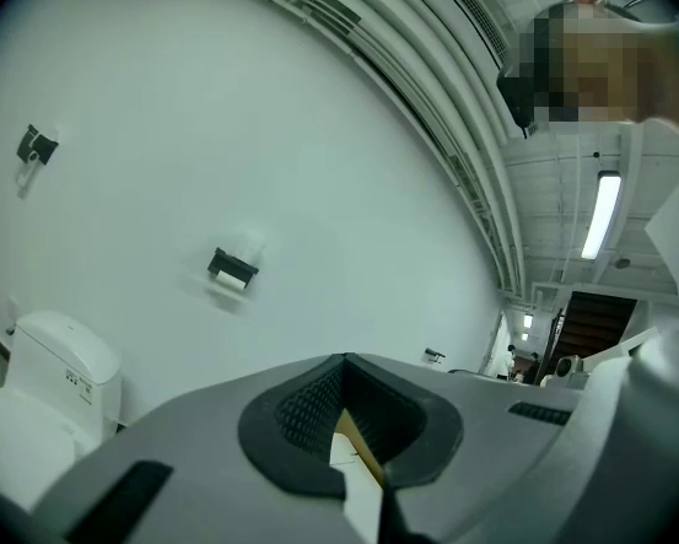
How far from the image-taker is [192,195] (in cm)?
56.4

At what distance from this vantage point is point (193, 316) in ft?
2.006

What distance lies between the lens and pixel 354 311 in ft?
3.440

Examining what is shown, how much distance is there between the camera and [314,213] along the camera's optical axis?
855 mm

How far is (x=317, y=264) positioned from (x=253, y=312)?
0.366 m

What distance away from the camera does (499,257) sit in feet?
7.419

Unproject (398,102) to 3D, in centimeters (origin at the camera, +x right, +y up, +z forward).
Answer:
(41.6, 118.0, 98.8)

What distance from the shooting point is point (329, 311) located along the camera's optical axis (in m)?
0.956

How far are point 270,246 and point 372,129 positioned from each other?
3.187 feet

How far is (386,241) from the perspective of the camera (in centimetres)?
113.3

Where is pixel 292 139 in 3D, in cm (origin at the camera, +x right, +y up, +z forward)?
(-21.7, 62.3, 74.3)

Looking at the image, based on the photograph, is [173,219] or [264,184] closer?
[173,219]

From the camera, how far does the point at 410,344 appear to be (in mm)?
1419

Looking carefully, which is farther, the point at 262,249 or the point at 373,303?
the point at 373,303

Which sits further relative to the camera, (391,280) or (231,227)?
(391,280)

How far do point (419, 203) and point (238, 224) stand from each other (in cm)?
123.6

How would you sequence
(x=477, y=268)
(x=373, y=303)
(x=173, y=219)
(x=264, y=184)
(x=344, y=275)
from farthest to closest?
(x=477, y=268) > (x=373, y=303) > (x=344, y=275) > (x=264, y=184) > (x=173, y=219)

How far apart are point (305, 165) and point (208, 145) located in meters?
0.433

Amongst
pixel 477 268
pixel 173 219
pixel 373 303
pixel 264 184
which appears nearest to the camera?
pixel 173 219

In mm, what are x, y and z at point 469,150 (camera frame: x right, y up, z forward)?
(1010, 935, 1107)

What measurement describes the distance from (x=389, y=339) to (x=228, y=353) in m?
1.013

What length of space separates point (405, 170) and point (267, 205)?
1.013 meters

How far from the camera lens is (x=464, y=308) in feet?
6.645
